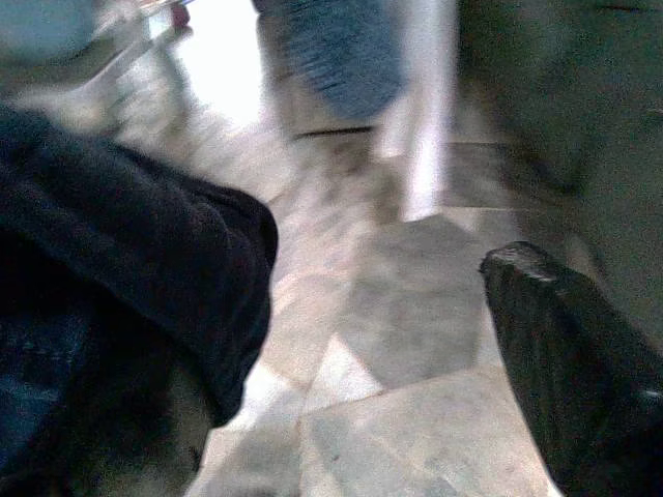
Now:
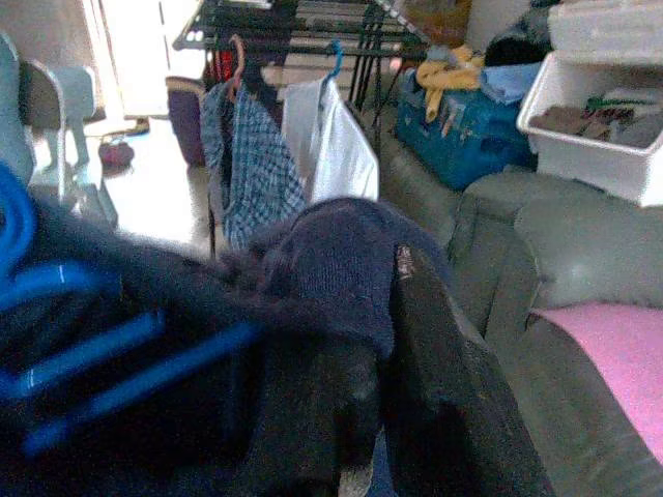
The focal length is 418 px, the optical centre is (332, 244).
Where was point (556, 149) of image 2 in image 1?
out of view
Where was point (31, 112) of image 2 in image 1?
out of view
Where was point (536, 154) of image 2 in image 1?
out of view
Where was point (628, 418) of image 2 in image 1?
out of view
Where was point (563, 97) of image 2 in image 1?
out of view
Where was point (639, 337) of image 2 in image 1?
out of view
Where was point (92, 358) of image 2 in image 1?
moved
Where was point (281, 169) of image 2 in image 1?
out of view
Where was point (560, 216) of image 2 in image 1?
out of view
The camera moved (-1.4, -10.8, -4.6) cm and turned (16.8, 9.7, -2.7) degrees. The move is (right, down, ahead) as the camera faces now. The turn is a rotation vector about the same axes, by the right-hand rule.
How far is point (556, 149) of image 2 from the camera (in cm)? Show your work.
Same point in image 1: out of view, so can't triangulate
Estimated depth ≈ 96.3 cm
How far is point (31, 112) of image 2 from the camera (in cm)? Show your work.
Same point in image 1: out of view, so can't triangulate
Estimated depth ≈ 101.1 cm
